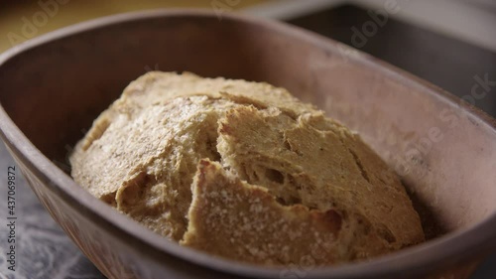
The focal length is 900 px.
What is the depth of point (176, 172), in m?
0.545
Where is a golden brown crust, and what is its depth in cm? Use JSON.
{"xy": [243, 168], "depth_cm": 53.5}
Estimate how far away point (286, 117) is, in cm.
59.2
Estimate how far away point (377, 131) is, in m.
0.658
